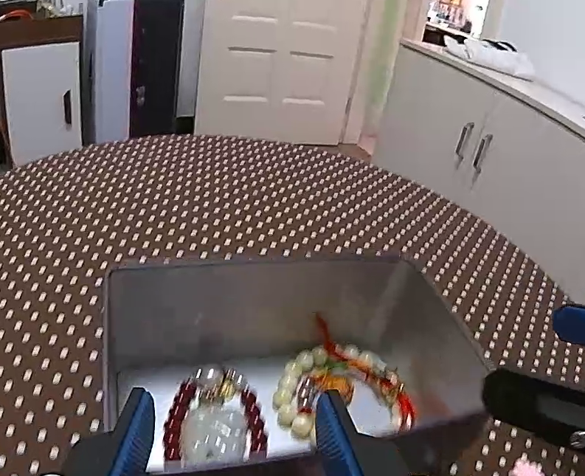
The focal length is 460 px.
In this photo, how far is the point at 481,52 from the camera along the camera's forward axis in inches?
45.64

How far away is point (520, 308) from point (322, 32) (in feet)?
6.913

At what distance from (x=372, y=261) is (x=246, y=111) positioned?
2.125 metres

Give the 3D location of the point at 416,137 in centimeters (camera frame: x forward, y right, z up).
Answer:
(128.5, 36.8, 29.8)

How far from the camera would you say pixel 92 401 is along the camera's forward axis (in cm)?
19.1

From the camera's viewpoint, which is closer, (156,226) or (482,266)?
(156,226)

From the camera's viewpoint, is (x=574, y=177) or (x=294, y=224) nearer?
(x=294, y=224)

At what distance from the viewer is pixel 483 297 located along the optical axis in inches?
12.76

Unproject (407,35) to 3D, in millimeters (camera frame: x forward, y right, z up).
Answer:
(2364, 680, 1160)

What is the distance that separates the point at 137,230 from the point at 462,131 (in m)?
1.028

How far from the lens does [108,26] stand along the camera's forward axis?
4.563 ft

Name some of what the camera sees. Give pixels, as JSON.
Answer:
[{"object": "pale bead bracelet", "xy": [307, 387]}, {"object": "red bead bracelet", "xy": [212, 423]}]

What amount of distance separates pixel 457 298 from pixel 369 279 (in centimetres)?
12.7

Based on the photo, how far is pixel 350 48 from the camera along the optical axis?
2.237 metres

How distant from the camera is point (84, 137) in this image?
1.532m

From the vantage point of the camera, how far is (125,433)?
86 millimetres

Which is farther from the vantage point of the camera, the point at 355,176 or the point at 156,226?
the point at 355,176

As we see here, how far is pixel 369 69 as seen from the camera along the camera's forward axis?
2345 mm
